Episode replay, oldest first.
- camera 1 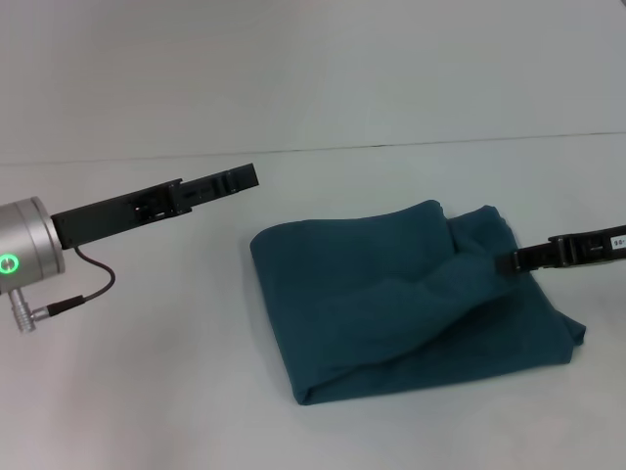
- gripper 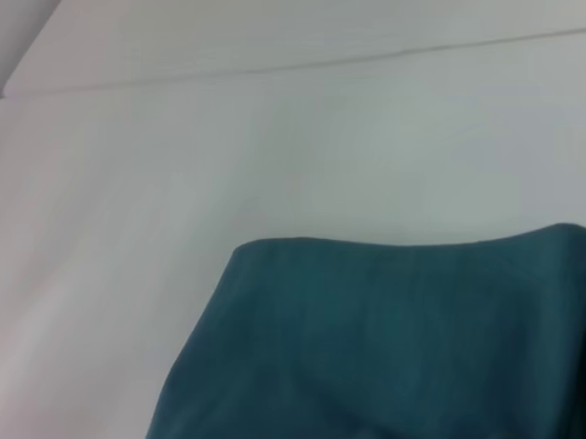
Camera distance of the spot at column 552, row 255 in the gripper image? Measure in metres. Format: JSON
{"estimate_m": 0.291}

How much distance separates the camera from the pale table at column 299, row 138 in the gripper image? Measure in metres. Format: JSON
{"estimate_m": 0.500}

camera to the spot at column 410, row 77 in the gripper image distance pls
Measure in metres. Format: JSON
{"estimate_m": 0.468}

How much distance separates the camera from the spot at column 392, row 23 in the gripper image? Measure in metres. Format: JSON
{"estimate_m": 0.511}

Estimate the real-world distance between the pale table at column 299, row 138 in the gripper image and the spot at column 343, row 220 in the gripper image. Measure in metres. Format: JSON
{"estimate_m": 0.093}

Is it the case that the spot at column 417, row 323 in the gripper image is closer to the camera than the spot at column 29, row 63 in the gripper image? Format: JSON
{"estimate": true}

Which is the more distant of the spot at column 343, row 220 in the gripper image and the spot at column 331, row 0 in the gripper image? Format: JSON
{"estimate": "spot at column 331, row 0 in the gripper image"}

